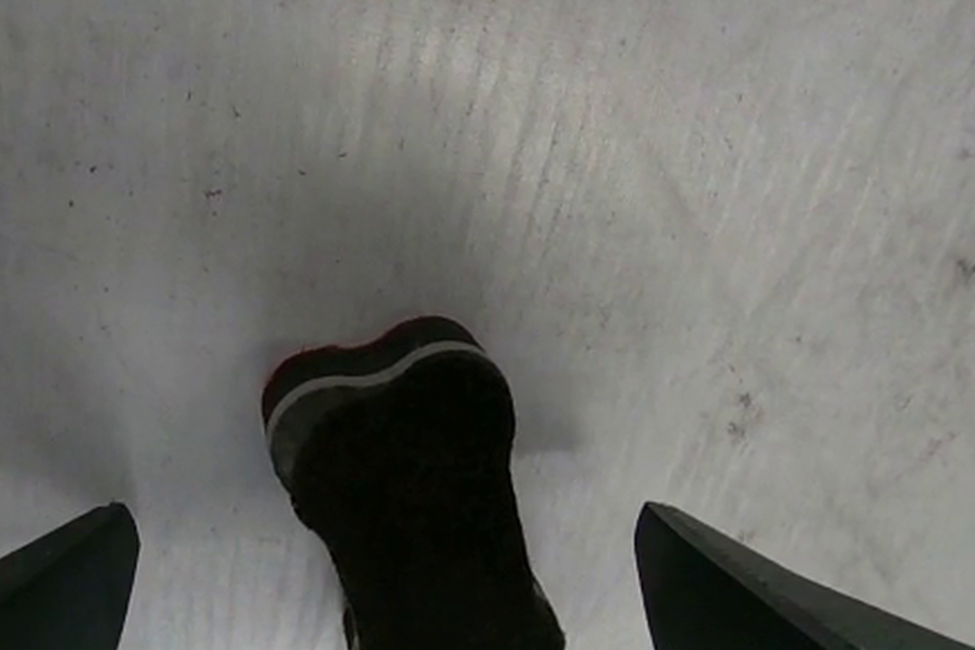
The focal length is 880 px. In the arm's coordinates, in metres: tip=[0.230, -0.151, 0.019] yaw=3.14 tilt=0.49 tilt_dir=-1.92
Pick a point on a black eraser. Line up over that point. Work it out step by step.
Black eraser: at (422, 568)
Spot straight below the gripper: (383, 523)
Offset right in the picture ~ 0.005 m
Offset up in the picture ~ -0.005 m
Picture right, in the arm's axes = (cos(yaw), sin(yaw)) = (cos(3.14), sin(3.14)) = (-1.000, 0.002)
Picture up, in the arm's axes = (-sin(yaw), cos(yaw)) = (-0.002, -1.000)
Move = offset right * picture right + offset up * picture up = 0.005 * (-1.000, 0.002) + (-0.005) * (-0.002, -1.000) = (-0.005, 0.005) m
Goal = tip + move = (0.230, -0.151) + (-0.005, 0.005) = (0.225, -0.146) m
Distance to move = sqrt((-0.005)**2 + 0.005**2) = 0.007 m
Lined up to begin with (within 0.02 m)? 0.007 < 0.02, so yes
